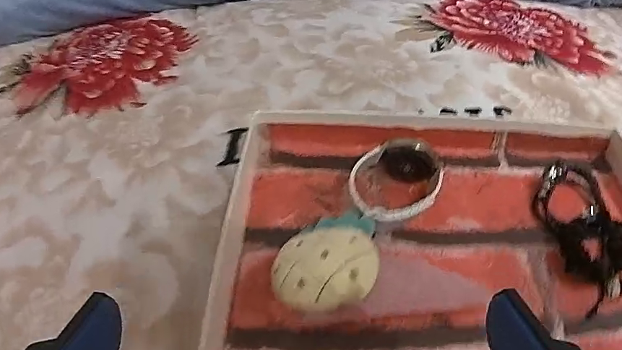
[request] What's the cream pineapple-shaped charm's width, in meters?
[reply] 0.063 m.
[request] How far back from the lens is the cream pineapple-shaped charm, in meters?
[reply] 0.234 m.
